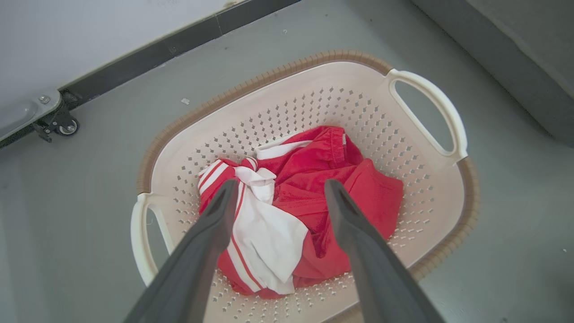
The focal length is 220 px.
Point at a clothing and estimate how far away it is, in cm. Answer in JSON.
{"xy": [314, 156], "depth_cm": 31.7}
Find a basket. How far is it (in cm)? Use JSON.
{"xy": [332, 89], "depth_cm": 28.0}
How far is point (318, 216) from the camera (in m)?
0.26
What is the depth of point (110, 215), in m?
0.34
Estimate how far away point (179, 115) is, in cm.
39.8
